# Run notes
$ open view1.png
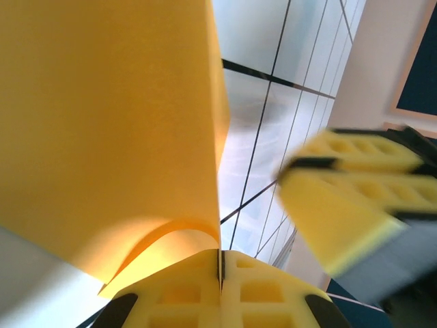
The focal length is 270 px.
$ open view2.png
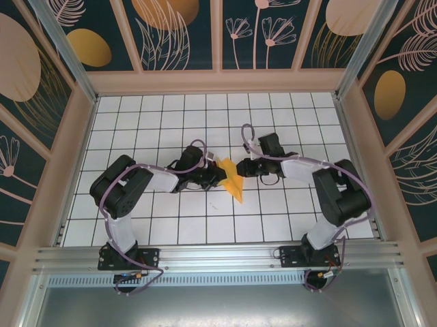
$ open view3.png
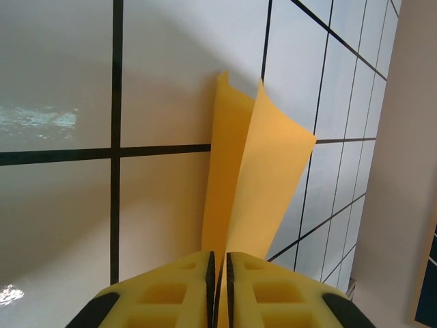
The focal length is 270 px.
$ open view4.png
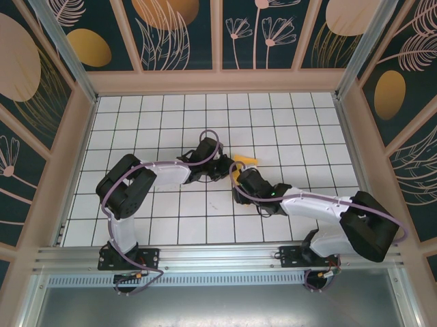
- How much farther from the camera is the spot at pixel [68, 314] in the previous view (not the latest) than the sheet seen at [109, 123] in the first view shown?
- 2.2 centimeters
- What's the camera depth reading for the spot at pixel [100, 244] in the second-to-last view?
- Around 10.8 centimeters
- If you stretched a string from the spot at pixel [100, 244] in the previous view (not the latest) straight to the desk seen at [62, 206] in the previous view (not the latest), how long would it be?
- Around 2.3 centimeters
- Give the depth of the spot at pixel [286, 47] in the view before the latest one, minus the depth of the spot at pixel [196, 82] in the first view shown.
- 8.1 centimeters
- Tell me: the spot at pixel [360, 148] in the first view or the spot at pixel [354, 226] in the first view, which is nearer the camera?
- The spot at pixel [354, 226] in the first view
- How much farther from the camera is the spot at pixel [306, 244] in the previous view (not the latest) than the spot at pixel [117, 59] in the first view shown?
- 21.9 centimeters
